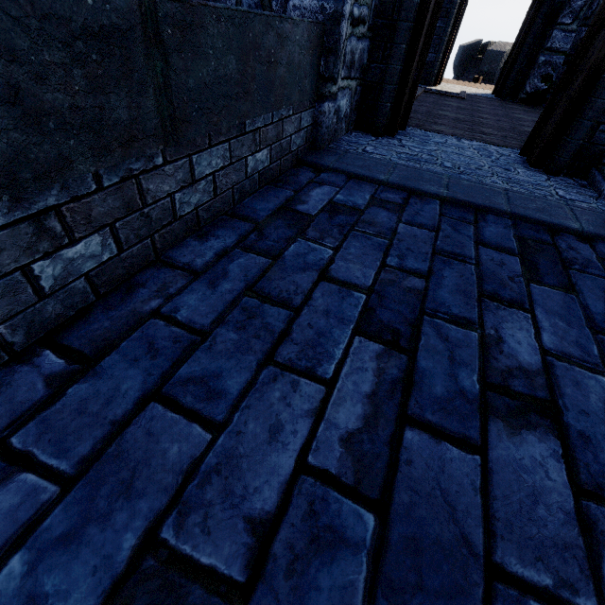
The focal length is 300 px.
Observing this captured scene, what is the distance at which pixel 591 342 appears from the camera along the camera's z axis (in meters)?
1.51

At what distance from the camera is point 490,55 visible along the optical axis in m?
21.9

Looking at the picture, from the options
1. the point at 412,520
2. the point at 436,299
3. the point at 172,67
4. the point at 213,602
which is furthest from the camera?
the point at 436,299

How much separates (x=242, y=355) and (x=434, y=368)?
81 cm

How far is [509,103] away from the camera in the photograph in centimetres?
793

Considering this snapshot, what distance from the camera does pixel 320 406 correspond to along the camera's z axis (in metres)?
1.13

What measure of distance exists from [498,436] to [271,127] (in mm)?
2393

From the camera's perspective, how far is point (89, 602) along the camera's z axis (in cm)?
69

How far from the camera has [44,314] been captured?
120 centimetres

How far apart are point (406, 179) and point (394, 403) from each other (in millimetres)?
2364

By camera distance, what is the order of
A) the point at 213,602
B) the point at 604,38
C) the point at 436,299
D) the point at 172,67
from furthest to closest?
the point at 604,38, the point at 436,299, the point at 172,67, the point at 213,602

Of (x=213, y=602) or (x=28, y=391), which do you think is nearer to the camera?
(x=213, y=602)

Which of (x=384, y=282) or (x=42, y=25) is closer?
(x=42, y=25)

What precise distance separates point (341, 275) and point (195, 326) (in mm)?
842

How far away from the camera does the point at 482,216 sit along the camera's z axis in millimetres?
2535

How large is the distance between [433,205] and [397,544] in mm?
2430

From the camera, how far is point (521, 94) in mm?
8242

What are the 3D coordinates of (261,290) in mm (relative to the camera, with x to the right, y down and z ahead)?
(-212, -61, 1562)

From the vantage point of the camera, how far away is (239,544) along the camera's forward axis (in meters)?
0.80

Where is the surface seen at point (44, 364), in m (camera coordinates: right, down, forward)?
(-0.96, 0.23, 1.13)

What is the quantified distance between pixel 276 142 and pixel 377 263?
140cm

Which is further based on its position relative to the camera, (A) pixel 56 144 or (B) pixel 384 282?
(B) pixel 384 282

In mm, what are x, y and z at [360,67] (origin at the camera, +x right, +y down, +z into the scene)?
(668, -2700, 3477)
